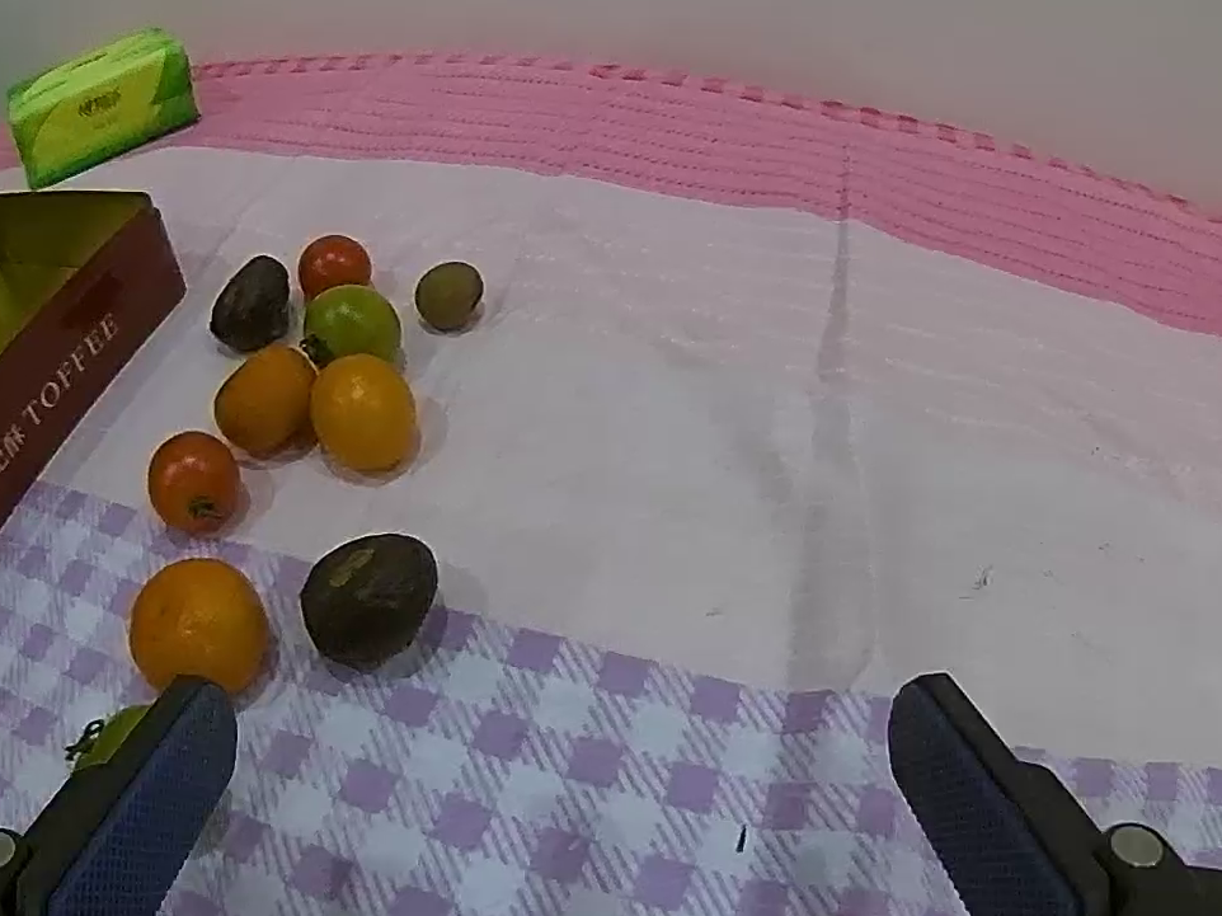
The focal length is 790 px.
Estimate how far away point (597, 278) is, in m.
0.32
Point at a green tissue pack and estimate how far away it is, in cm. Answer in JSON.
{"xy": [126, 90], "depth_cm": 41.9}
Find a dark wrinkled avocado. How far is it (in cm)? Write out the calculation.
Position in the image: (366, 601)
Edges: (332, 660), (402, 533)
Size in pixels = √((402 − 332)² + (660 − 533)²) = 145 px
Real size ≈ 3.8 cm
Distance from the camera = focal length × real size ÷ size in pixels = 790 × 3.8 ÷ 145 = 20.7 cm
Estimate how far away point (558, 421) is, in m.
0.26
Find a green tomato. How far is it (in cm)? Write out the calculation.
Position in the image: (346, 320)
Edges: (305, 327), (399, 321)
Size in pixels = √((399 − 305)² + (327 − 321)²) = 94 px
Real size ≈ 3.3 cm
Distance from the camera = focal length × real size ÷ size in pixels = 790 × 3.3 ÷ 94 = 27.7 cm
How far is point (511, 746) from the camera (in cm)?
18.9
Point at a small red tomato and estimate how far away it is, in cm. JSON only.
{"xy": [197, 480], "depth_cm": 22.1}
